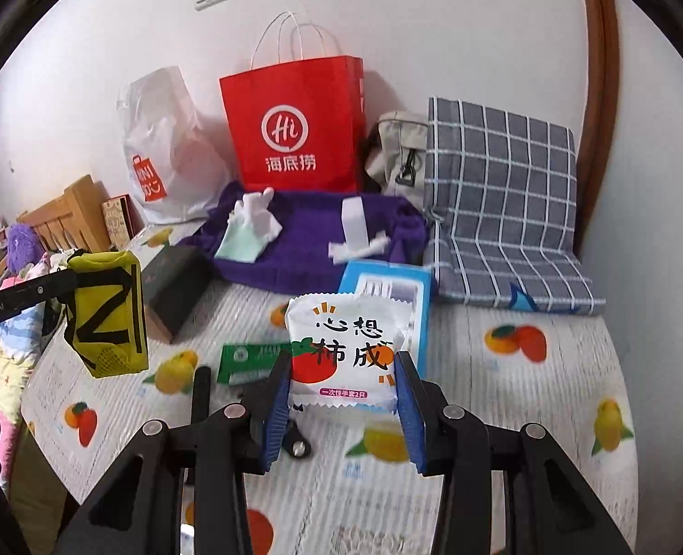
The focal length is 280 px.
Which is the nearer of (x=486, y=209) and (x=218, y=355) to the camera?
(x=218, y=355)

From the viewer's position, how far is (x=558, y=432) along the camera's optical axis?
0.183m

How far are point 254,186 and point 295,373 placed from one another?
48.9 centimetres

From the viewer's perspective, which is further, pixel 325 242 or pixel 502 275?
pixel 325 242

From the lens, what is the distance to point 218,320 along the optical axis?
0.328m

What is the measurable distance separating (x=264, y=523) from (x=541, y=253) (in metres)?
0.497

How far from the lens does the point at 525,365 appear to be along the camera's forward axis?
0.246 metres

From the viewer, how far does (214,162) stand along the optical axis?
48.3 cm

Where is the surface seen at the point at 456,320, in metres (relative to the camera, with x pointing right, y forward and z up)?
(0.130, 0.300, -0.049)

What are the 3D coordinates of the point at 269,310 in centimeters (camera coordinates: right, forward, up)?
(-8.8, 33.4, -4.0)

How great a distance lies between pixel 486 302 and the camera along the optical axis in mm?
298

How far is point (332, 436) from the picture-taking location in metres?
0.217

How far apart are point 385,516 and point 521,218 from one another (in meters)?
0.423

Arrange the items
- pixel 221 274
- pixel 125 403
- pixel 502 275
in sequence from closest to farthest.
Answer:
pixel 125 403 < pixel 502 275 < pixel 221 274

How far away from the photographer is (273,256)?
40.5 cm

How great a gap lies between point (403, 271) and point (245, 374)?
190 mm

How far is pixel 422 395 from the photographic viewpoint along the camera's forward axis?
82 millimetres

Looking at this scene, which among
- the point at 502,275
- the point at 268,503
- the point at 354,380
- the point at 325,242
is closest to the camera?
the point at 354,380

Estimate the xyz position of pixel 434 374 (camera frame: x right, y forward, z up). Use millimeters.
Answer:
(91, 255, -95)

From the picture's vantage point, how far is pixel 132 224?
77.7cm

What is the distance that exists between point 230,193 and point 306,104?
0.777 feet

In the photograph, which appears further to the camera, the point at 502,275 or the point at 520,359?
the point at 502,275

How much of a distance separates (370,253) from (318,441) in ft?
0.815
